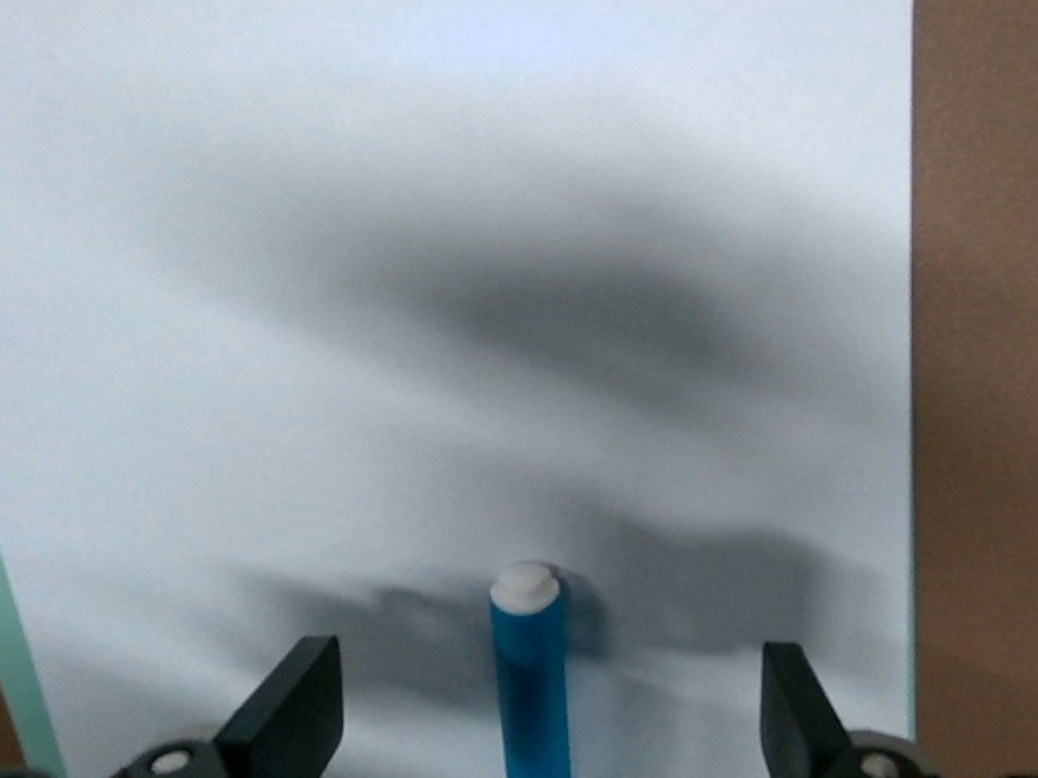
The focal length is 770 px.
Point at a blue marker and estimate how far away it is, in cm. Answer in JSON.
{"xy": [527, 599], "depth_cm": 16.7}
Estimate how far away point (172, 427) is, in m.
0.17
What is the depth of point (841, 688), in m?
0.18
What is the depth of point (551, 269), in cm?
15.7
